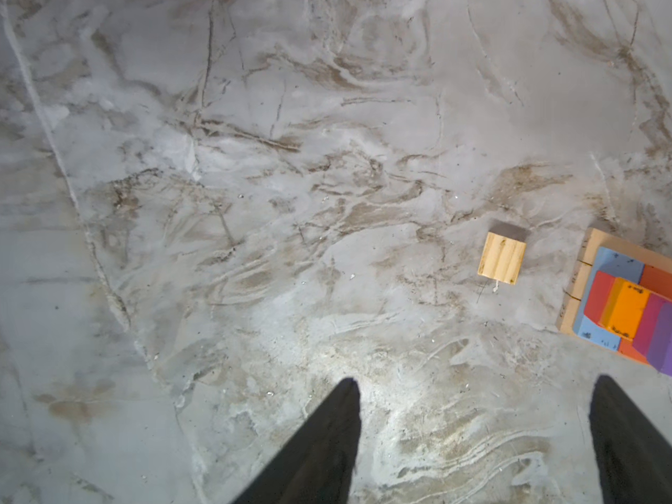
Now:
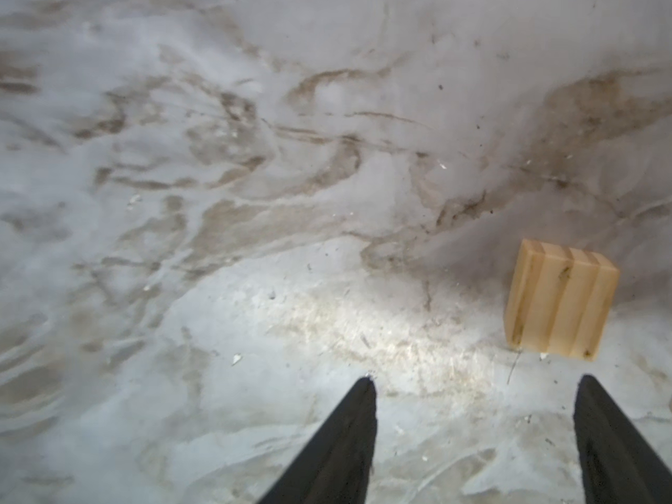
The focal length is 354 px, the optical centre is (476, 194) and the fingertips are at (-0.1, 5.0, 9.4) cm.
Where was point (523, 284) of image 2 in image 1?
[485, 248]
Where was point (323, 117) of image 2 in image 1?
[409, 172]
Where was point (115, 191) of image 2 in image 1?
[318, 194]
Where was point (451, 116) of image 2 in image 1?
[461, 176]
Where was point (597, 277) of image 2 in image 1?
[516, 246]
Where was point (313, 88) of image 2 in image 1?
[407, 160]
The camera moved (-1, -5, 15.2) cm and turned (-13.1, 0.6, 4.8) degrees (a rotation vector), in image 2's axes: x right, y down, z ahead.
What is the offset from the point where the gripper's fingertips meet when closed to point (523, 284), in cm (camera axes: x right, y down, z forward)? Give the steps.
In image 1: (485, 248)
Lens distortion: small
Corrected for the turn = (485, 248) rotated by (13.1, -0.6, -4.8) degrees = (482, 166)
Parallax in y = 166 - 284 = -118 px
Pixels from centre = 166 - 194 = -28 px
Depth = (focal length * move down - pixels from centre * move ahead) / parallax = (354 * (-5) - (-28) * 15.2) / (-118) = (-1770 - (-425.6)) / (-118) = -1344.4 / (-118) = 11.4 cm
Right of the camera ≈ 1.5 cm
Down from the camera ≈ 2.7 cm
From the fingertips = (right, down, depth) - fingertips = (1.5, 2.7, 11.4) - (-0.1, 5.0, 9.4) = (1.6, -2.3, 2.0) cm
Would closing now pinch that exact spot? no
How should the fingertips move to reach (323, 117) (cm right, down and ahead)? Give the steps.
In image 1: (409, 172)
Lens distortion: small
Corrected for the turn = (409, 172) rotated by (13.1, -0.6, -4.8) degrees = (397, 94)
Parallax in x = 397 - 323 = 74 px
Pixels from centre = 397 - 476 = -79 px
Depth = (focal length * move right - pixels from centre * move ahead) / parallax = (354 * (-1) - (-79) * 15.2) / 74 = (-354 - (-1200.8)) / 74 = 846.8 / 74 = 11.4 cm
Right of the camera ≈ -4.9 cm
Down from the camera ≈ -2.3 cm
From the fingertips = (right, down, depth) - fingertips = (-4.9, -2.3, 11.4) - (-0.1, 5.0, 9.4) = (-4.8, -7.3, 2.0) cm
Would closing now pinch that exact spot? no
